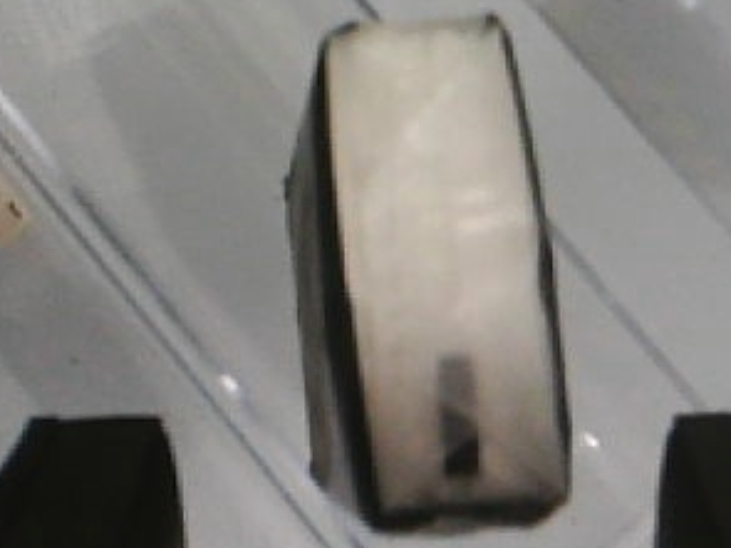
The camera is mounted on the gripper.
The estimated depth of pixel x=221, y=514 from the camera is 27.3 cm.
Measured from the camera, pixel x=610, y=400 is 28.7 cm away.
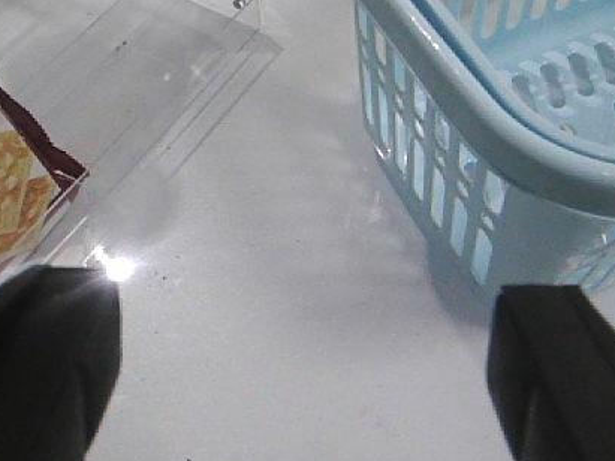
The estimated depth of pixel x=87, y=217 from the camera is 43.6 cm.
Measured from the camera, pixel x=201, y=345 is 39.4 cm away.
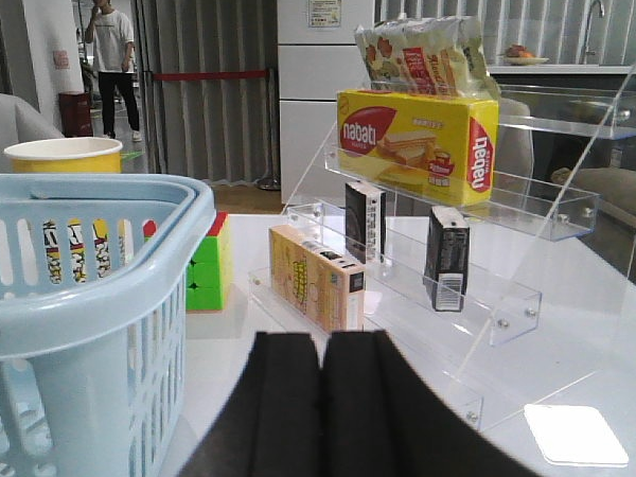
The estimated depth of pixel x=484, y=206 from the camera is 47.4 cm.
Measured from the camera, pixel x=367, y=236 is 50.9 cm away.
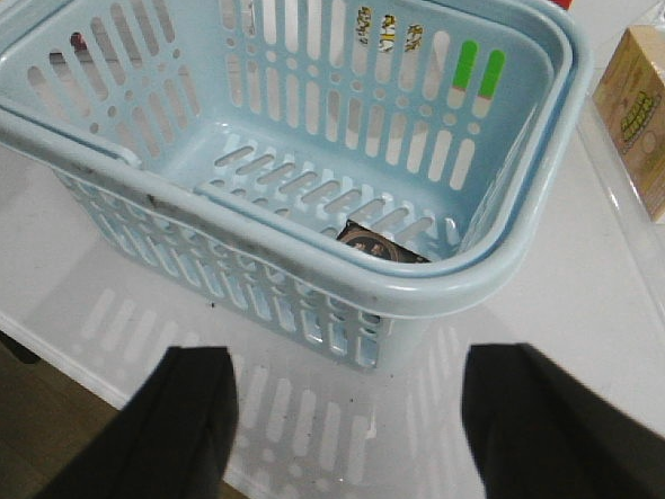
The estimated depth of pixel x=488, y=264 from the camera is 22.5 cm.
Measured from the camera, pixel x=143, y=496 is 7.4 cm away.
